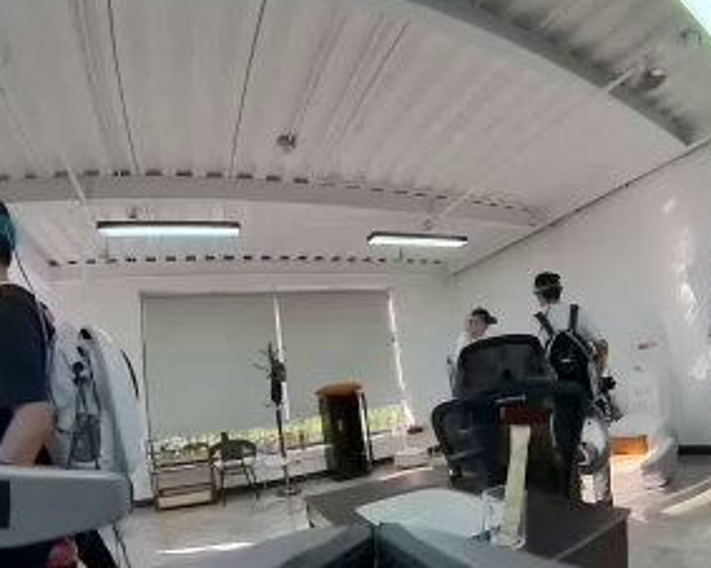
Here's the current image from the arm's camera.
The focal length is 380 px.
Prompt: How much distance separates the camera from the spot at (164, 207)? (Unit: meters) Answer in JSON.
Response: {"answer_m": 3.31}

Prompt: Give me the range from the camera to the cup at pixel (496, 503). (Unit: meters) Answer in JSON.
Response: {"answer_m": 0.59}

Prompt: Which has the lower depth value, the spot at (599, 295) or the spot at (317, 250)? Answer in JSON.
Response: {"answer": "spot at (599, 295)"}

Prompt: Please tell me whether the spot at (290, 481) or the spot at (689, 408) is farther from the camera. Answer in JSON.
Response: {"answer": "spot at (290, 481)"}

